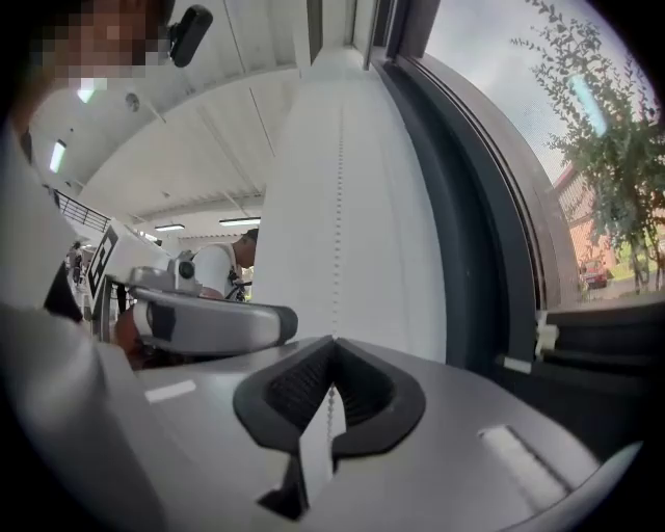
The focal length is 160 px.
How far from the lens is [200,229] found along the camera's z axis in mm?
3272

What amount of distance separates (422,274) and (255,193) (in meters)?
3.12

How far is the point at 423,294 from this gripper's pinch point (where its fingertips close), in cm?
12.3

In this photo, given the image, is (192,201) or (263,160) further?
(192,201)

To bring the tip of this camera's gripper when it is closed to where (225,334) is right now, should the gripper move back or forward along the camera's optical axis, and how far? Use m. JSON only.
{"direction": "back", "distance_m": 0.042}

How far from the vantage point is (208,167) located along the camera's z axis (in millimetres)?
1755

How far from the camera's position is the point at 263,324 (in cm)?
7.3

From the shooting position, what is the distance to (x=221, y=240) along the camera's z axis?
390.0 cm

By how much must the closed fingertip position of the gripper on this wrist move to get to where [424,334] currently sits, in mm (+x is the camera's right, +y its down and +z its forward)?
(108, 26, 46)

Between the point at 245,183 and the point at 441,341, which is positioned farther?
the point at 245,183

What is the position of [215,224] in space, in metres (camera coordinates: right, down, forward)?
(-2.814, -0.917, 3.172)

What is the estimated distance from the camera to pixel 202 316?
0.06 meters

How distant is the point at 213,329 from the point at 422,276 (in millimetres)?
193

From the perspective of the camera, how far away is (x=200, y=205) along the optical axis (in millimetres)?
2547

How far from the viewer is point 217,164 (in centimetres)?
174.7

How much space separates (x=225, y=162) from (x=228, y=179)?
396 millimetres

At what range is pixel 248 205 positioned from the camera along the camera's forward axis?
2.61 metres

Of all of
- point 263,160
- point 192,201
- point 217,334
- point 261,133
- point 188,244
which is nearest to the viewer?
point 217,334

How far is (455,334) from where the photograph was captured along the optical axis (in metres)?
0.14

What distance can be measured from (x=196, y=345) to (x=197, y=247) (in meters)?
5.46

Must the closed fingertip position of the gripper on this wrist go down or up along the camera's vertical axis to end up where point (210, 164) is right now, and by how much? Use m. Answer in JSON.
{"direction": "up", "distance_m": 1.495}

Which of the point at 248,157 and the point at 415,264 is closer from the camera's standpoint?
the point at 415,264

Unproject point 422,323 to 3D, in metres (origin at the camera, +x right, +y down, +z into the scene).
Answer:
(0.099, 0.067, 0.155)

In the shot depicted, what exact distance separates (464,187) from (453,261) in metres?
0.10

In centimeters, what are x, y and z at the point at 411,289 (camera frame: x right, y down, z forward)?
(8.9, 2.9, 16.6)

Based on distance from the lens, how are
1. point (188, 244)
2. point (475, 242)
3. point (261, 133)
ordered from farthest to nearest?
point (188, 244) → point (261, 133) → point (475, 242)

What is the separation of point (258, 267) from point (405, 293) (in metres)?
0.17
